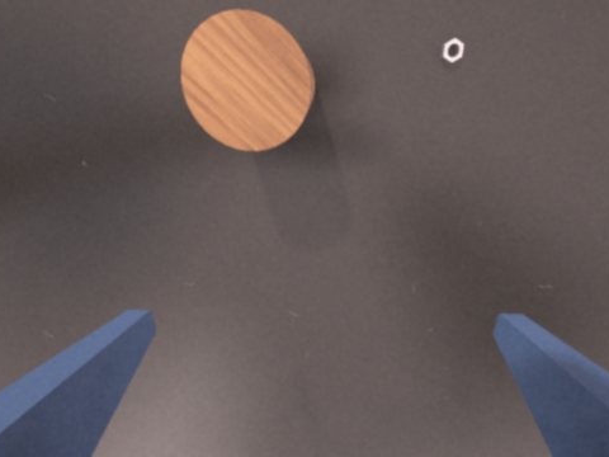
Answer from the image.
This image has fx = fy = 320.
Query: Compute the depth of the spot at (x=322, y=119) in camera coordinates. [m]
Result: Around 0.186 metres.
Query: Say whether the cylinder located at (x=246, y=80) is located less than 0.3 metres from the camera that shot this. (yes/no)
Result: yes
Query: Can you tell how far the spot at (x=390, y=80) is from the camera? [m]
Result: That's 0.175 metres.
Query: What distance is the nut located at (x=457, y=53) from the camera at? [m]
Result: Depth: 0.164 metres.
Query: How far away does the spot at (x=524, y=182) sit from the point where this was shot? [m]
Result: The camera is 0.194 metres from the spot at (x=524, y=182).
